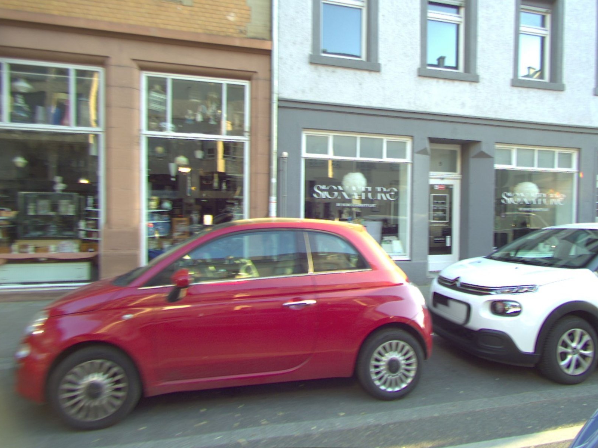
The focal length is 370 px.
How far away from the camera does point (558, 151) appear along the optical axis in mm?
8391

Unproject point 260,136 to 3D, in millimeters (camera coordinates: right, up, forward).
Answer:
(-722, 1583, 7010)

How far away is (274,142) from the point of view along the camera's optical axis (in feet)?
22.7

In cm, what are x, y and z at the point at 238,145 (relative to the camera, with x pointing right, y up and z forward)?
(-123, 154, 759)

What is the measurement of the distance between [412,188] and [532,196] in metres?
3.19

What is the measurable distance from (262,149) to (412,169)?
3.16 metres

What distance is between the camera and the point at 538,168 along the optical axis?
330 inches

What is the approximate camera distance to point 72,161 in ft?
27.9

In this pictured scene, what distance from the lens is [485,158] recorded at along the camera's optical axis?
805cm

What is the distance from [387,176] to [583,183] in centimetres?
593

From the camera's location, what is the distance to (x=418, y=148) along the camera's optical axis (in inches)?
299

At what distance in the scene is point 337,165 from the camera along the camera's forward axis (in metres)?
12.3

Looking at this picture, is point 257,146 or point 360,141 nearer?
point 257,146

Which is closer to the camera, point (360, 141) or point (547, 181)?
point (360, 141)

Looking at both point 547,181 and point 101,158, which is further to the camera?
point 547,181

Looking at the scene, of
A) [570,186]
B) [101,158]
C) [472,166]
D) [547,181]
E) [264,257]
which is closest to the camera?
[264,257]

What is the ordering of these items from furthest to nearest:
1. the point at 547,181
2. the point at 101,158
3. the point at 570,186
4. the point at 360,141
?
the point at 547,181 > the point at 570,186 > the point at 360,141 > the point at 101,158

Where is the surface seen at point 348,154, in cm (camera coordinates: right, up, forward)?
(100, 136, 745)

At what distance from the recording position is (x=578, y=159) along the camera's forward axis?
8.55 metres

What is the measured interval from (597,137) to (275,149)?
7.75 meters

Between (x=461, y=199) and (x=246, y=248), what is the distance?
6870 millimetres

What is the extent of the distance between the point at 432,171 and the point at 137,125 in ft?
20.2

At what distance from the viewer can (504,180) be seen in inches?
450
